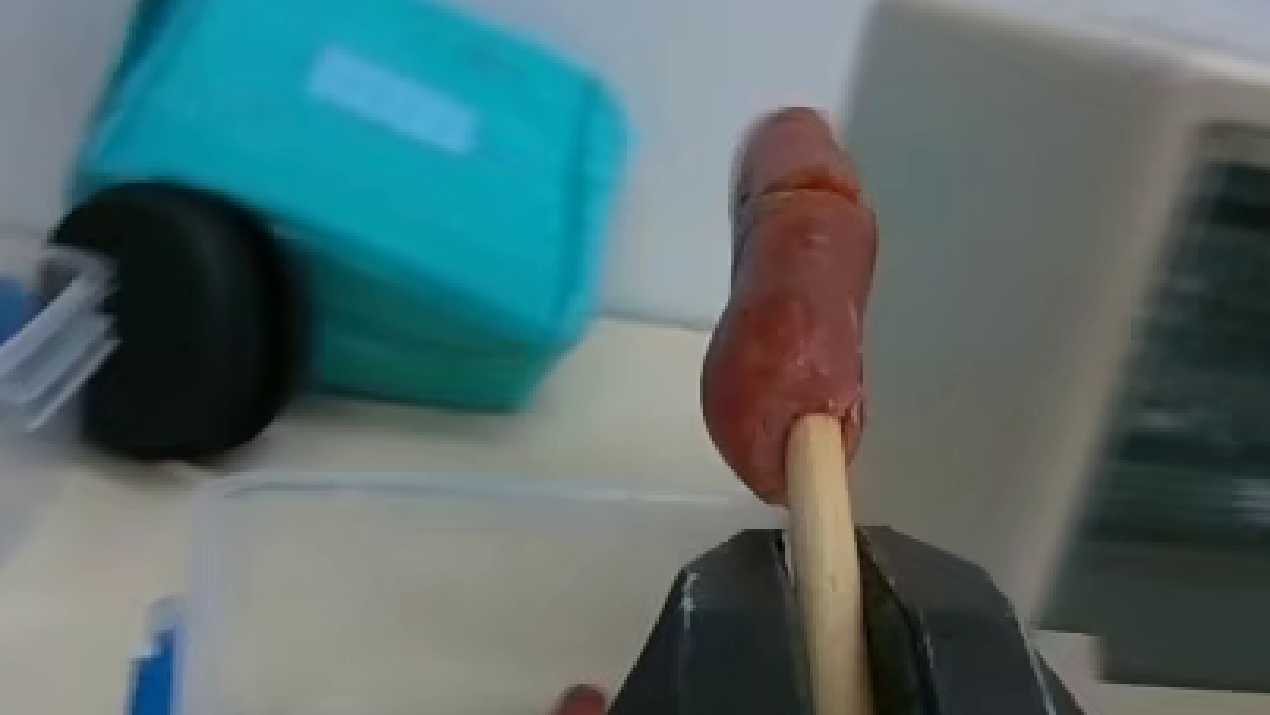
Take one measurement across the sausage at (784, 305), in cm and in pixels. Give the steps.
Real span ~ 1.3 cm
Edges: (730, 301), (862, 313)
Span in pixels = sqrt((862 - 730)**2 + (313 - 301)**2) = 133 px
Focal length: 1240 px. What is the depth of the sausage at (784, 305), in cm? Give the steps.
Depth = focal length * real span / span in pixels = 1240 * 1.3 / 133 = 12.1 cm
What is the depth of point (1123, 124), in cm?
25.1
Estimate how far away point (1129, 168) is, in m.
0.252
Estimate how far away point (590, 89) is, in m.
0.604
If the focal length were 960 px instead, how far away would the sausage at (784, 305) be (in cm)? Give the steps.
Depth = focal length * real span / span in pixels = 960 * 1.3 / 133 = 9.4 cm
